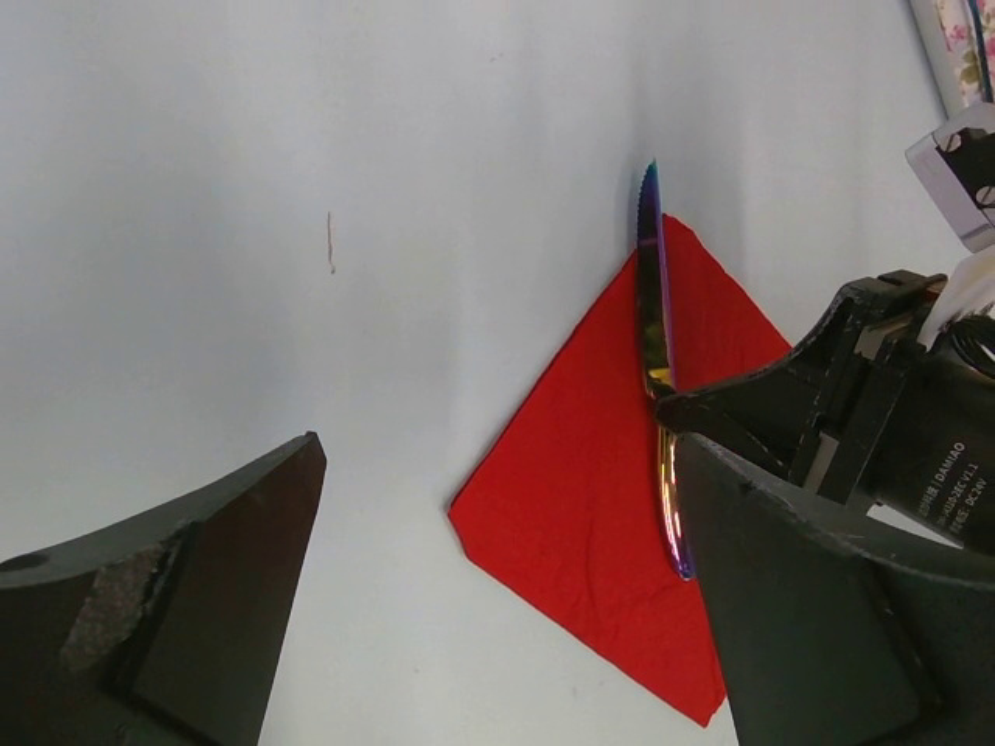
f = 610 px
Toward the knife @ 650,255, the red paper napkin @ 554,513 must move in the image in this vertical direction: up.
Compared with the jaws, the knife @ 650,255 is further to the right in the image.
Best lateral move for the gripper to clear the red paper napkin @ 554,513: left.
